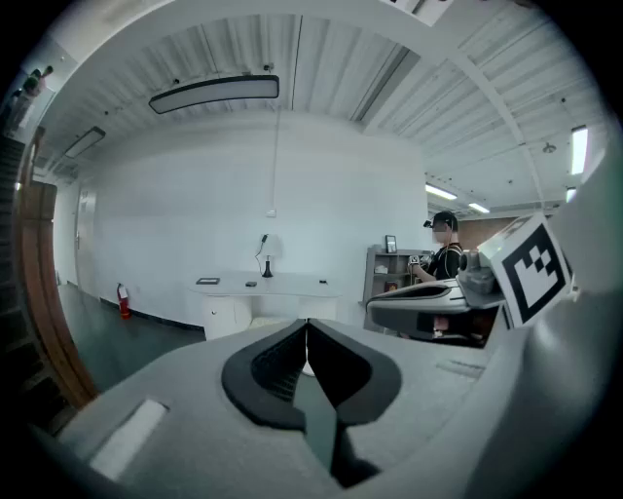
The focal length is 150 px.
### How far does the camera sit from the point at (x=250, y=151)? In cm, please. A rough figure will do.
Approximately 131 cm.

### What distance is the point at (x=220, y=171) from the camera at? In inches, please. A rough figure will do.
It's about 50 in away.

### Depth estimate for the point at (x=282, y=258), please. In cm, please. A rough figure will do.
Somewhere near 140 cm.

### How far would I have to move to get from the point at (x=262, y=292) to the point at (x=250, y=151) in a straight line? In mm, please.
That's roughly 1389 mm.

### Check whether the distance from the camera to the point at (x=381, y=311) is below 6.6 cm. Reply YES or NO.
NO

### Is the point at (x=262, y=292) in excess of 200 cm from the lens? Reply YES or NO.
NO

